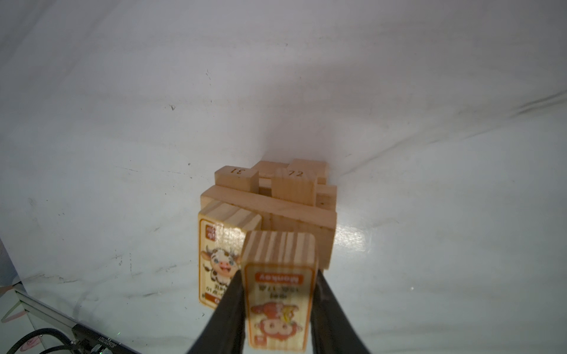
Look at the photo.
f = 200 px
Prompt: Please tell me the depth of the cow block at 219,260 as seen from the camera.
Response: 101 mm

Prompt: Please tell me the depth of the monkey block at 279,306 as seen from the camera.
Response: 81 mm

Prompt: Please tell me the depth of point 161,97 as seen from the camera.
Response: 189 mm

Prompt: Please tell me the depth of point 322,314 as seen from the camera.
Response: 68 mm

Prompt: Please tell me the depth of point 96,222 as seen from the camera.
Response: 286 mm

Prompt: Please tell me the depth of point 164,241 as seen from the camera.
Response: 251 mm

